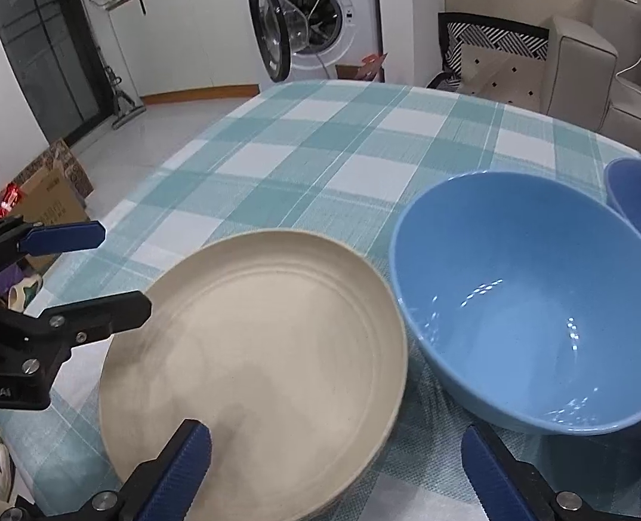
Query: Tell me the distance from the camera to pixel [155, 55].
a. 1.88 m
b. 1.05 m
c. 0.58 m
Result: a.
Query: Tell me the distance from the camera to pixel [419, 380].
a. 0.05 m
b. 0.10 m
c. 0.21 m
Result: c.
Query: Tell me the distance from the camera to pixel [235, 29].
a. 1.56 m
b. 2.27 m
c. 1.07 m
d. 3.32 m
Result: a.
Query: Tell me the distance from the camera to pixel [303, 54].
a. 3.82 m
b. 1.42 m
c. 2.33 m
Result: b.
Query: Tell me the distance from the camera to pixel [170, 94].
a. 4.96 m
b. 7.63 m
c. 2.10 m
d. 3.23 m
Result: c.
Query: Tell me the distance from the camera to pixel [190, 62].
a. 4.00 m
b. 1.83 m
Result: b.
Query: Along the viewing direction, how far away is pixel [458, 520]?
a. 0.04 m
b. 0.15 m
c. 0.08 m
d. 0.02 m
Result: b.
Query: How far is pixel [190, 62] located from pixel [419, 380]?
a. 4.13 m
b. 2.22 m
Result: b.
